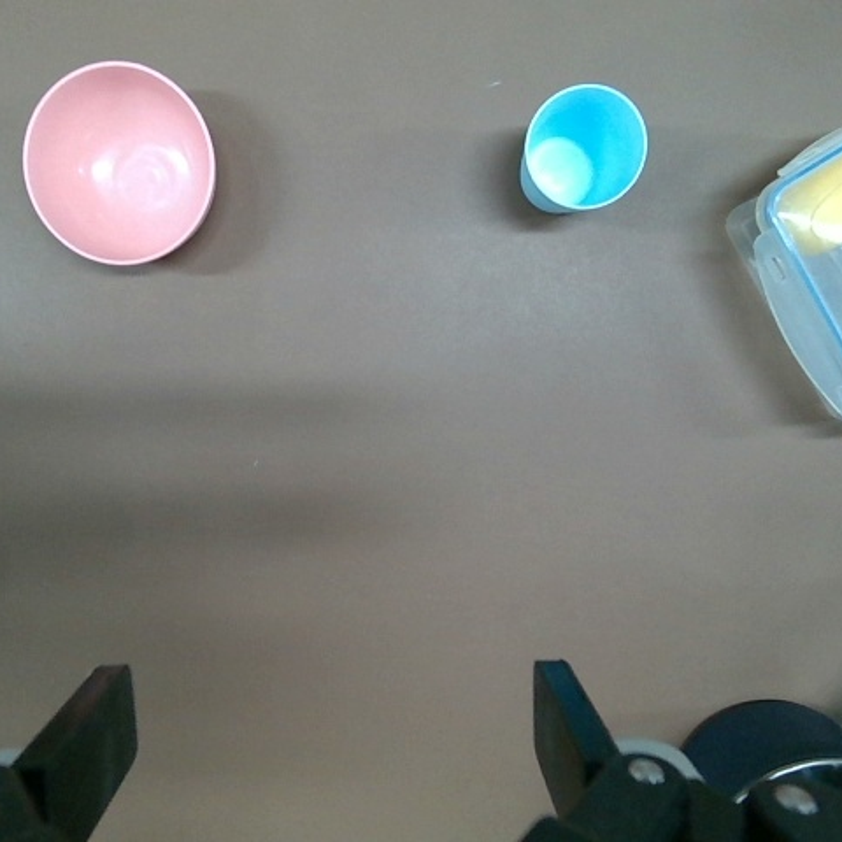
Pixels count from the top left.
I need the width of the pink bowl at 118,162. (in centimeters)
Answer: About 13 cm, judging by the image.
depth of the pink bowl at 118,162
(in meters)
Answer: It's about 0.50 m away.
